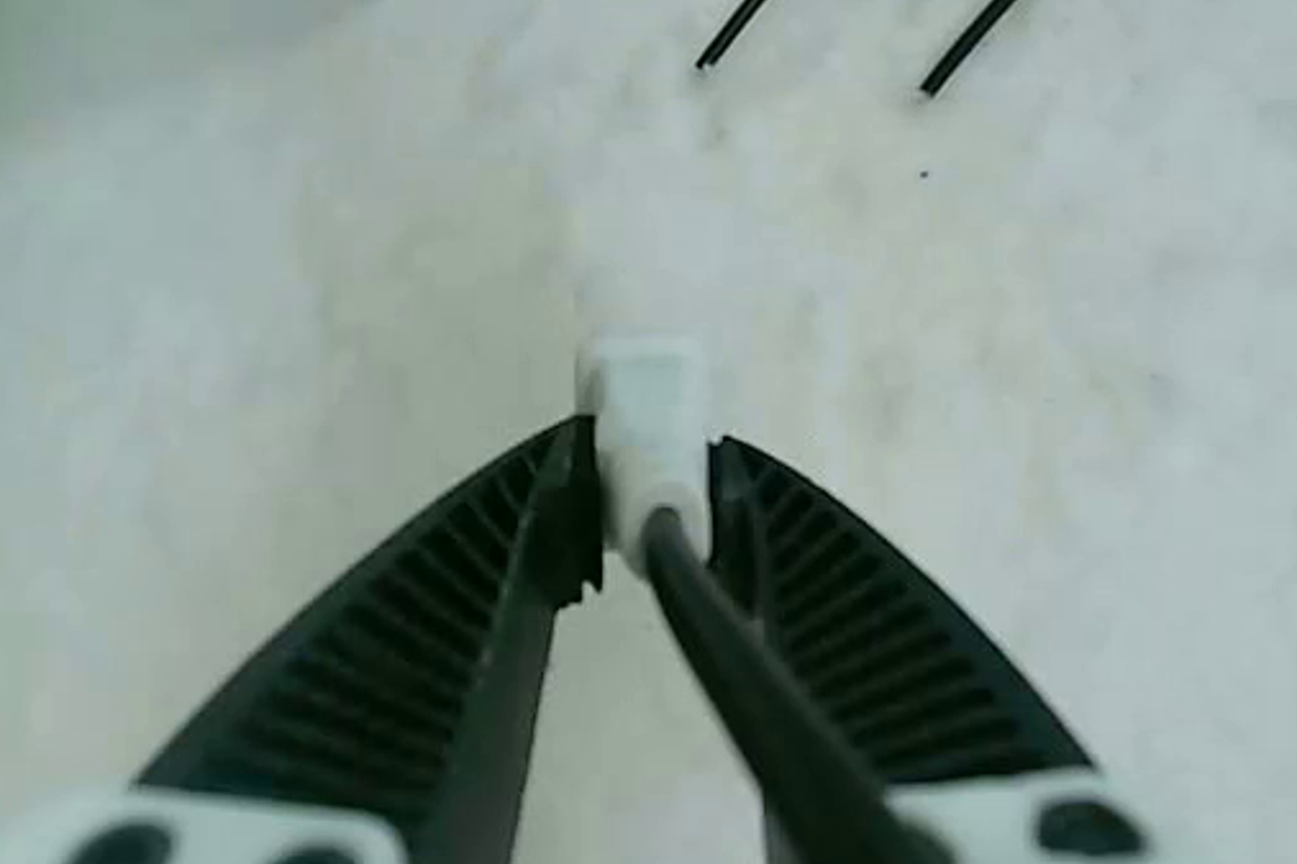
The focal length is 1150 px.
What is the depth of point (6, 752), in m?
0.211
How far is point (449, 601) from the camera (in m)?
0.104
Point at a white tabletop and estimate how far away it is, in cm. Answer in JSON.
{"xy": [1193, 378], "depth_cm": 19.1}
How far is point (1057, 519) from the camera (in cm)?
18.7
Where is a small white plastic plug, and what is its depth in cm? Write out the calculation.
Location: (639, 416)
Opposite edges: (598, 456), (706, 456)
Span in pixels = 706 - 598 = 108 px
Real span ≈ 1.2 cm
Distance from the camera = focal length × real span / span in pixels = 1150 × 1.2 / 108 = 12.8 cm
